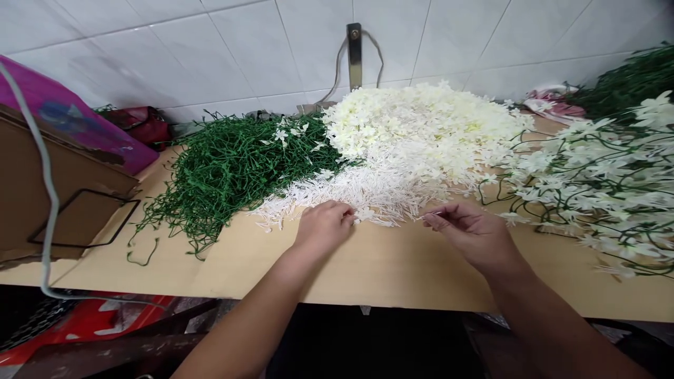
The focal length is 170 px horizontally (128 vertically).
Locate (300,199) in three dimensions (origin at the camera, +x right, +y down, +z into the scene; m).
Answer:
(-0.072, 0.022, 0.340)

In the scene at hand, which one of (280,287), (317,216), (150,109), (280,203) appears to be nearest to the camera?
(280,287)

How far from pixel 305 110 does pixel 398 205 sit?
1.478 ft

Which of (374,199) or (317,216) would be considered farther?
(374,199)

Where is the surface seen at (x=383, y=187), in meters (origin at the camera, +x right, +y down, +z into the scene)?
(0.090, -0.009, 0.309)

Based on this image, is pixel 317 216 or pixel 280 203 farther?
pixel 280 203

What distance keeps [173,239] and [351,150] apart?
461 mm

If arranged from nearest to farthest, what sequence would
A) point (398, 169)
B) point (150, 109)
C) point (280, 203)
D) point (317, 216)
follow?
1. point (317, 216)
2. point (398, 169)
3. point (280, 203)
4. point (150, 109)

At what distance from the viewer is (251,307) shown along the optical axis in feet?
0.577

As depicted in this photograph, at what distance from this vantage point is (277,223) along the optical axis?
12.30 inches

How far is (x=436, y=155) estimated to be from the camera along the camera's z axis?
33.7cm

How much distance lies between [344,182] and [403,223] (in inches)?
5.84

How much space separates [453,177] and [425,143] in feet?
0.367

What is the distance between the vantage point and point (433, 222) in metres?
0.205

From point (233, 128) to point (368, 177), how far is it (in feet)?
1.073

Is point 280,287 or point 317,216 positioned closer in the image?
point 280,287

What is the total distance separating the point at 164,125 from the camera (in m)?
0.565

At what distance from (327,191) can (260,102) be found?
472 mm

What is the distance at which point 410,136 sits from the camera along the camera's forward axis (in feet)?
1.184

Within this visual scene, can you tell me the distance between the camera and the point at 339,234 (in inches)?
9.20

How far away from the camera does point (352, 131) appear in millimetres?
352

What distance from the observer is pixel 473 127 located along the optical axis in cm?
37.8

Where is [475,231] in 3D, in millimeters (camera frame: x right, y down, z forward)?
(152, 57, 179)
